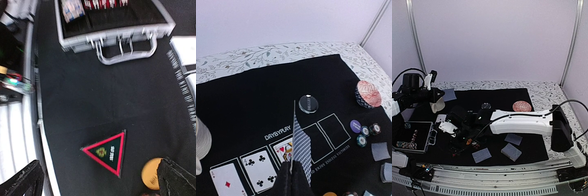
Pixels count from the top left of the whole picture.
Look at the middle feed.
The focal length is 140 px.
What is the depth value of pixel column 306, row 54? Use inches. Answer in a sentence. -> Its depth is about 22.5 inches.
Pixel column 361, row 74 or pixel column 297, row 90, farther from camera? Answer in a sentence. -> Pixel column 361, row 74 is farther.
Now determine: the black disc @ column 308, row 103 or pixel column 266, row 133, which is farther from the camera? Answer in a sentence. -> The black disc @ column 308, row 103 sits farther back.
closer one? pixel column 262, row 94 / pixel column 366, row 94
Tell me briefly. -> Pixel column 262, row 94.
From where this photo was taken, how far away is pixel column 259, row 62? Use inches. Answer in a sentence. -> It's about 18.6 inches away.
